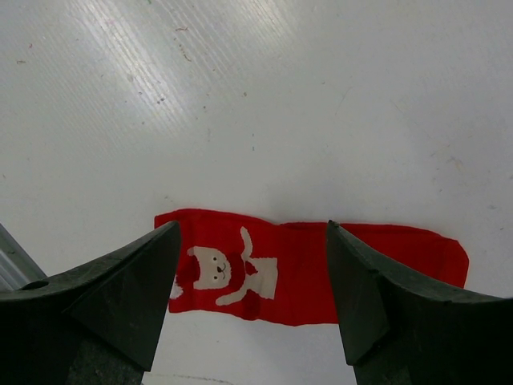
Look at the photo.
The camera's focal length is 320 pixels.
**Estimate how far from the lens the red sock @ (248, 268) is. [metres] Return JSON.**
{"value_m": 0.244}

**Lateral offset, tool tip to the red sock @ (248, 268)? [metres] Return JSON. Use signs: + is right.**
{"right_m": -0.006}

